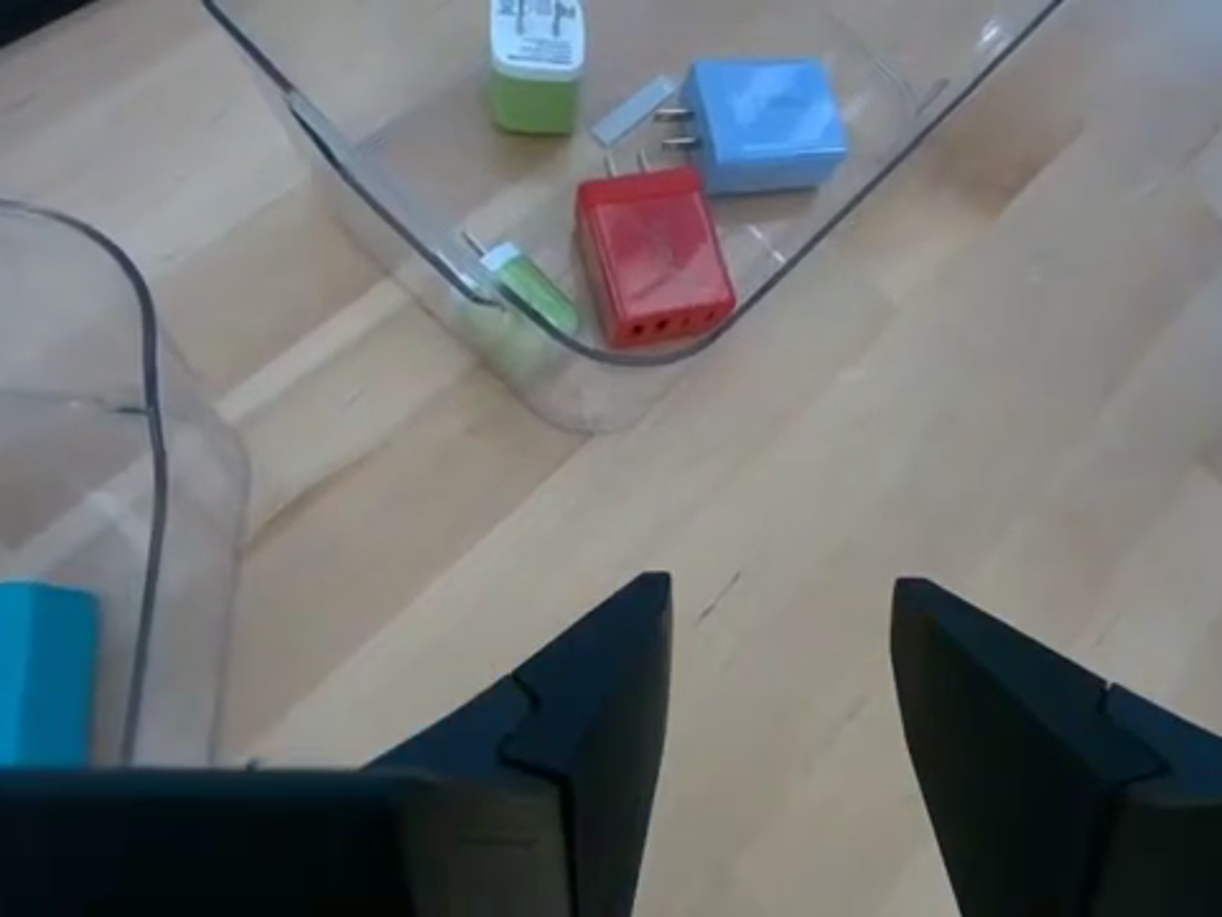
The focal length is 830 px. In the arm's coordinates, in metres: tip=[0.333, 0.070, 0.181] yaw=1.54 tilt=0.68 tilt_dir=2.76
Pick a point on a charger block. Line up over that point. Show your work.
Charger block: at (772, 136)
Spot straight below the gripper: (590, 673)
Offset right in the image ≈ 0.059 m
Offset up in the image ≈ 0.201 m
Image right, in the arm's axes = (cos(yaw), sin(yaw)) = (cos(1.54), sin(1.54)) = (0.031, 1.000)
Image up, in the arm's axes = (-sin(yaw), cos(yaw)) = (-1.000, 0.031)
Move = offset right × image right + offset up × image up = 0.059 × (0.031, 1.000) + 0.201 × (-1.000, 0.031) = (-0.199, 0.065) m
Target = tip + move = (0.333, 0.070) + (-0.199, 0.065) = (0.134, 0.135) m
Length of the move = √((-0.199)² + 0.065²) = 0.209 m
Lined up before the move (within 0.02 m)? 0.209 ≥ 0.02, so no
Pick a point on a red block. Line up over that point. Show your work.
Red block: at (647, 233)
Spot straight below the gripper: (590, 673)
Offset right in the image ≈ 0.011 m
Offset up in the image ≈ 0.154 m
Image right, in the arm's axes = (cos(yaw), sin(yaw)) = (cos(1.54), sin(1.54)) = (0.031, 1.000)
Image up, in the arm's axes = (-sin(yaw), cos(yaw)) = (-1.000, 0.031)
Move = offset right × image right + offset up × image up = 0.011 × (0.031, 1.000) + 0.154 × (-1.000, 0.031) = (-0.154, 0.016) m
Target = tip + move = (0.333, 0.070) + (-0.154, 0.016) = (0.179, 0.086) m
Length of the move = √((-0.154)² + 0.016²) = 0.155 m
Lined up before the move (within 0.02 m)? 0.155 ≥ 0.02, so no
